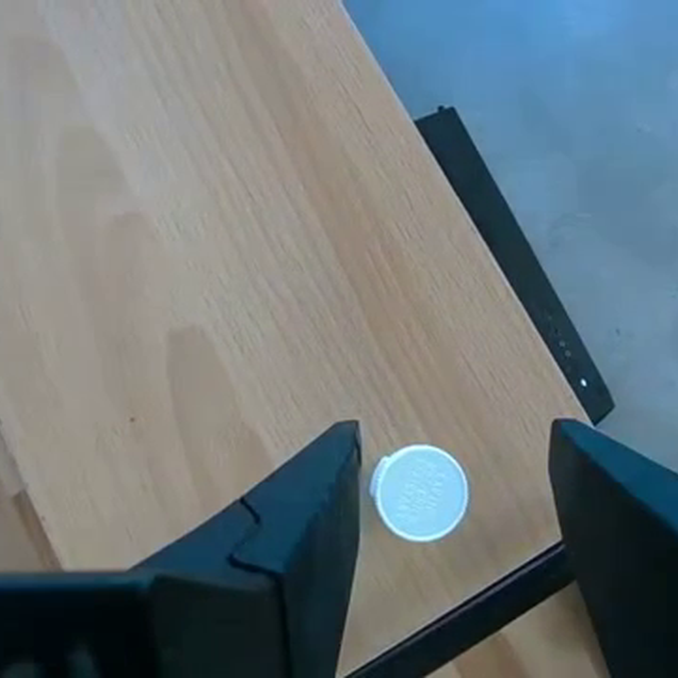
What width must the gripper clear to close on the white cap in centimeters? Return JSON. Answer: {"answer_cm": 2.6}
Depth reading at the white cap in centimeters? Return JSON. Answer: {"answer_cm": 17.0}
